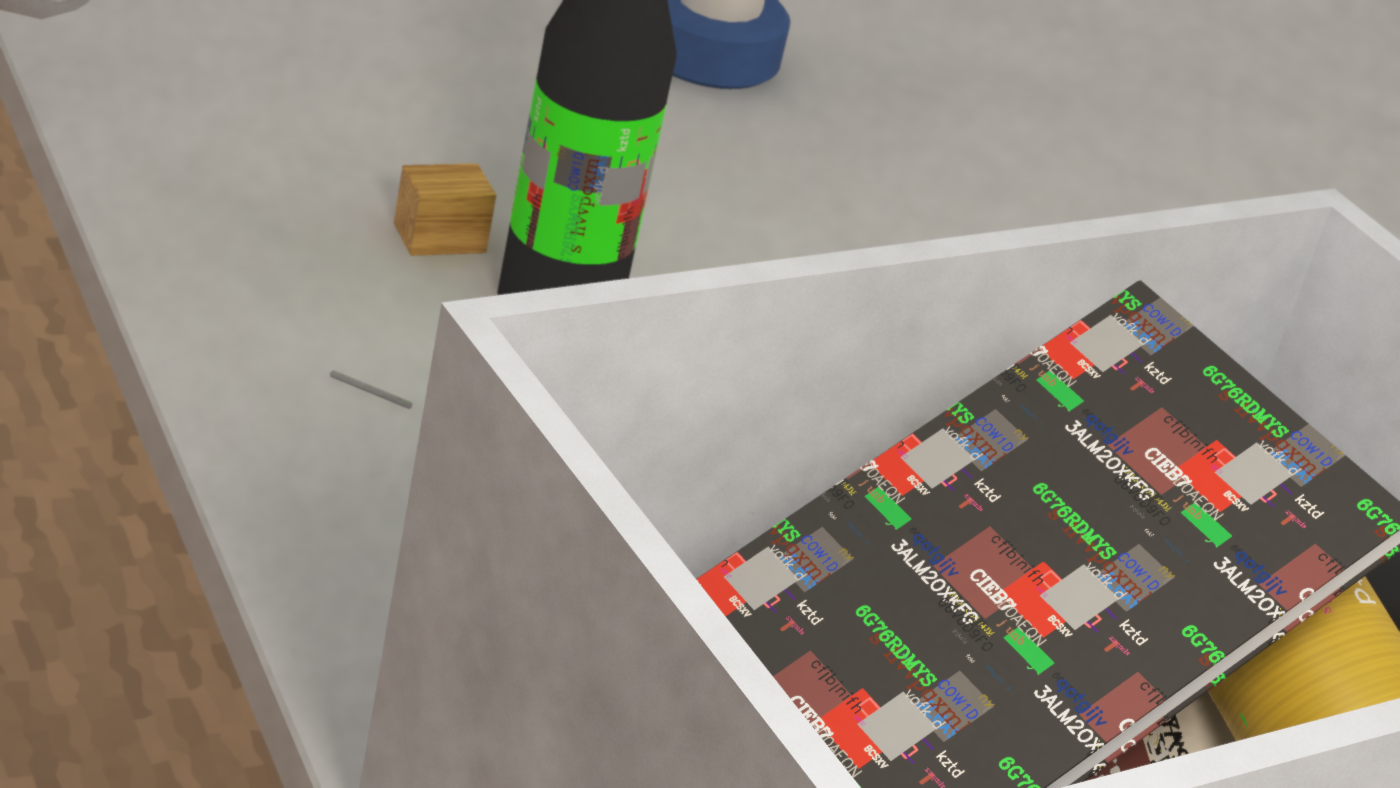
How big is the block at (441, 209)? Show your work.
Real span ≈ 4.8 cm
Edge pixels: (395, 210), (493, 208)
Span in the image = √((493 − 395)² + (210 − 208)²) = 98 px
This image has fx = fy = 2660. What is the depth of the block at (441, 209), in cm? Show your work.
Depth = focal length × real span ÷ span in the image = 2660 × 4.8 ÷ 98 = 130.3 cm
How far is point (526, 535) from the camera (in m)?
0.799
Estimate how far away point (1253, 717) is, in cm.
82.3
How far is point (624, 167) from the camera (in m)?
1.192
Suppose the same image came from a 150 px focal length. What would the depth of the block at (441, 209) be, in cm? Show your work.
Depth = focal length × real span ÷ span in the image = 150 × 4.8 ÷ 98 = 7.3 cm
